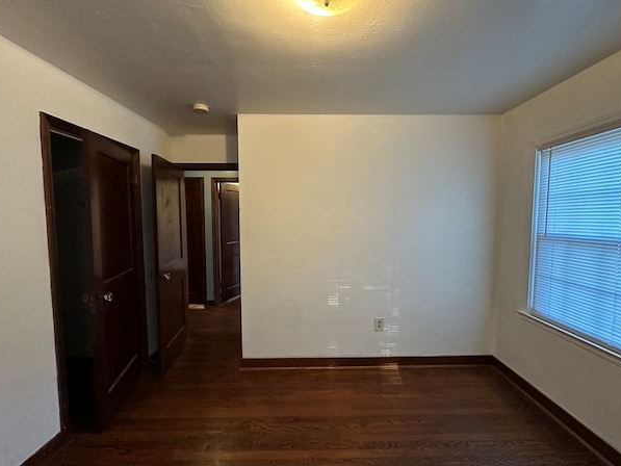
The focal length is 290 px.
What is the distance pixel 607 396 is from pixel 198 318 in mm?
4123

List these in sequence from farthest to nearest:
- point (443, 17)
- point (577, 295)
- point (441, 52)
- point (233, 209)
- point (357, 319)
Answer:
point (233, 209), point (357, 319), point (577, 295), point (441, 52), point (443, 17)

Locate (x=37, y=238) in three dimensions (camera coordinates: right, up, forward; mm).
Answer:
(-1509, -31, 1676)

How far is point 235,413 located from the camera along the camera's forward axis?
2151 millimetres

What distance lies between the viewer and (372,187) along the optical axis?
266cm

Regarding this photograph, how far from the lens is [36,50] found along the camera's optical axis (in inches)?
62.5

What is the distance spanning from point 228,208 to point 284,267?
7.95 ft

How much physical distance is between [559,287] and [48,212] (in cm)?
332

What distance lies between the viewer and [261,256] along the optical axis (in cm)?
269

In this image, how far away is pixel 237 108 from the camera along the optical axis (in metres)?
2.44

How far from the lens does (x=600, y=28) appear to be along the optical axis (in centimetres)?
137

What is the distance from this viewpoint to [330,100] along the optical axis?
2.27 m

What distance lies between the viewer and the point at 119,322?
2265mm

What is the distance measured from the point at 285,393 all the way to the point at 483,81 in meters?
2.70

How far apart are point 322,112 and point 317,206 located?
81 cm

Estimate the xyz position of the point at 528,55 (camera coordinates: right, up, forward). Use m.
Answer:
(1.21, 0.98, 1.59)

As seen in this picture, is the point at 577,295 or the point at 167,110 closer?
the point at 577,295

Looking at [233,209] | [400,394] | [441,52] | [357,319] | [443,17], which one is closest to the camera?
[443,17]

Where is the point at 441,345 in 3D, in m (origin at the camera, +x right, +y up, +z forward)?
(1.25, -1.08, 2.78)

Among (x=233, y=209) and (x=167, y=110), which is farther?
(x=233, y=209)

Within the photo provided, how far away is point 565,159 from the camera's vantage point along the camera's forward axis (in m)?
1.99

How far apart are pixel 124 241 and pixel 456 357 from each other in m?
3.09

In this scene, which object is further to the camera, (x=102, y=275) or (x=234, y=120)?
(x=234, y=120)
